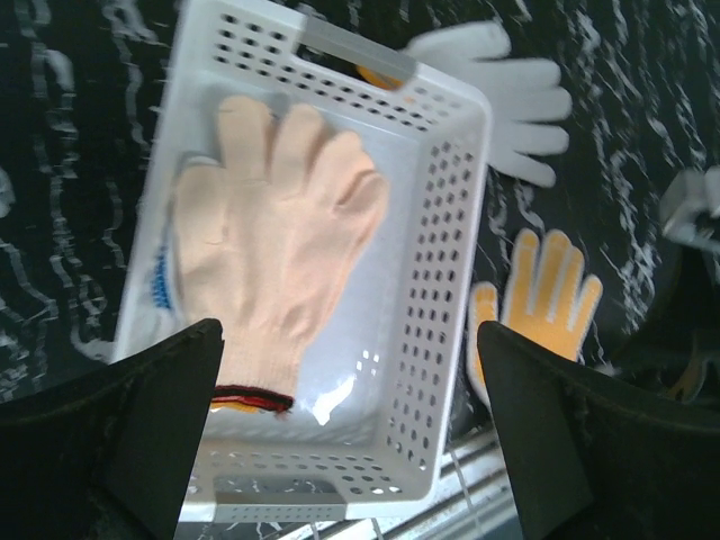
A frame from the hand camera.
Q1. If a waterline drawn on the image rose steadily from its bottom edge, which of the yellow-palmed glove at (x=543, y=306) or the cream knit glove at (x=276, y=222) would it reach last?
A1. the cream knit glove

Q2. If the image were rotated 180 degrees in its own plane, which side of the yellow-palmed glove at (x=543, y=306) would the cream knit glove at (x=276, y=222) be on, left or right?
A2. right

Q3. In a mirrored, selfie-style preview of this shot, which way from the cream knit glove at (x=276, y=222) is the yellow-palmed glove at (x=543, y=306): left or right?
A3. left

